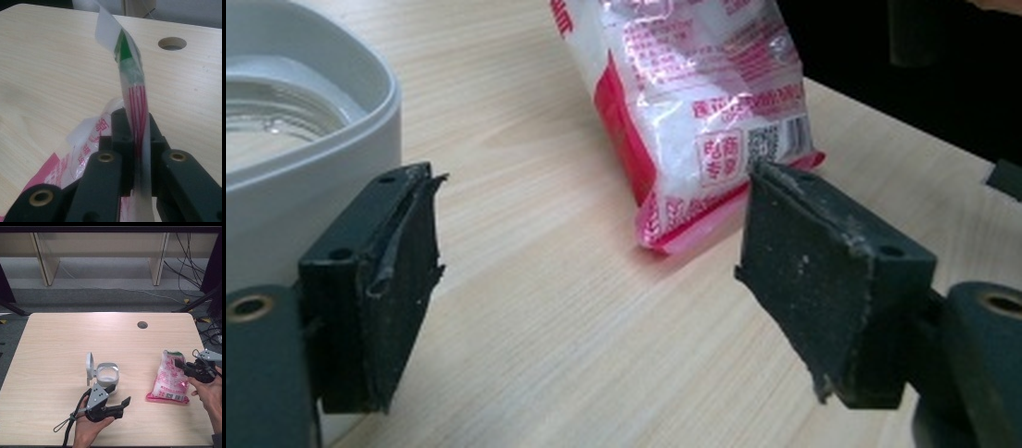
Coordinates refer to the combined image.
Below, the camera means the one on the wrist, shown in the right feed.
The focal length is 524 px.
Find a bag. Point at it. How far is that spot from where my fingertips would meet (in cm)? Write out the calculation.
Where the fingertips would meet: pixel (595, 194), depth ≈ 11.4 cm
Bag: pixel (691, 75), depth ≈ 25.6 cm
Forward = object depth - fingertip depth = 25.6 - 11.4 = 14.2 cm
Right of the fingertips ≈ 5.9 cm
Down from the fingertips ≈ -4.8 cm
Distance = √(forward² + right² + down²) = √(14.2² + 5.9² + (-4.8)²) = 16.1 cm
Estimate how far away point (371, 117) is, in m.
0.100
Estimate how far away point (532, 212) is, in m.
0.239
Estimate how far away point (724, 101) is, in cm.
25.2
